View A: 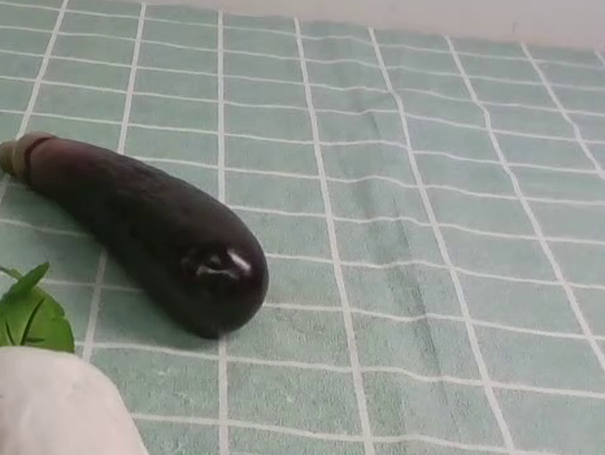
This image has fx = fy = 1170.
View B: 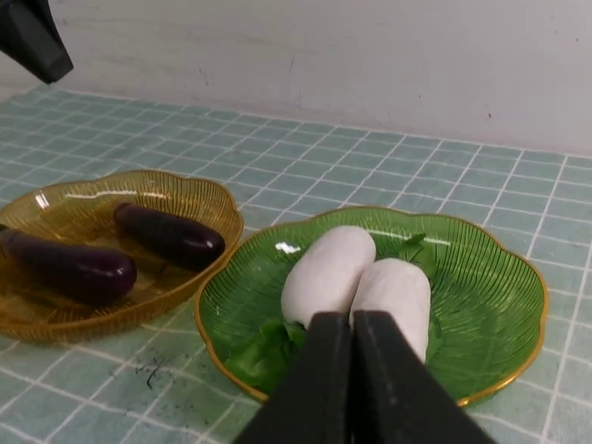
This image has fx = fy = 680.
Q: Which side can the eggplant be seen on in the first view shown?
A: left
